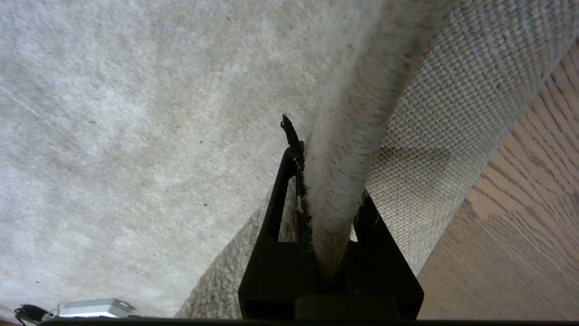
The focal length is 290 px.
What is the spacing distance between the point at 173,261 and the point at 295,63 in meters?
0.394

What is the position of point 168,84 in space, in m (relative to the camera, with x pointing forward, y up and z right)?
(0.236, 0.070, -0.096)

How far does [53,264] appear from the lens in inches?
22.19

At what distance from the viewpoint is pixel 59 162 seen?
328 millimetres

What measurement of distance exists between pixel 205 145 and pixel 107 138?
0.338 feet

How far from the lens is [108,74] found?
9.33 inches

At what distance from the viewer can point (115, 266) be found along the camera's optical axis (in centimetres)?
52.1

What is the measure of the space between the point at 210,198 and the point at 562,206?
355mm

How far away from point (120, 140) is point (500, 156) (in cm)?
35.0

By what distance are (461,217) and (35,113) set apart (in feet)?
1.443

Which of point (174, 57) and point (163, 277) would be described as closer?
point (174, 57)

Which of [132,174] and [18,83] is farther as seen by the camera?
[132,174]

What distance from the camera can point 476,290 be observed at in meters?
0.396

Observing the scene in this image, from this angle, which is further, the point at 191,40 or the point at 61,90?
the point at 61,90

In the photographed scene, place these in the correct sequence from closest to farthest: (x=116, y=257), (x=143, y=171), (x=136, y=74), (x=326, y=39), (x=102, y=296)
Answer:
1. (x=326, y=39)
2. (x=136, y=74)
3. (x=143, y=171)
4. (x=116, y=257)
5. (x=102, y=296)

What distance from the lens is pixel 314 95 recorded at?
22.9 cm

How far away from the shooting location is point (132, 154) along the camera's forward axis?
301 mm

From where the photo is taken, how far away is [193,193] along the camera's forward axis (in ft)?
1.097

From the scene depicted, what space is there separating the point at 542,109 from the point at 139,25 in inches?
11.71

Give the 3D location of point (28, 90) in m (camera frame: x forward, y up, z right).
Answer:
(0.262, 0.073, -0.235)

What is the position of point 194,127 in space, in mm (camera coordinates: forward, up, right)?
(264, 39, -84)

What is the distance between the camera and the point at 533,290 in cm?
37.2

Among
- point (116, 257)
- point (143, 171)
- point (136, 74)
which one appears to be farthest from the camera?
point (116, 257)
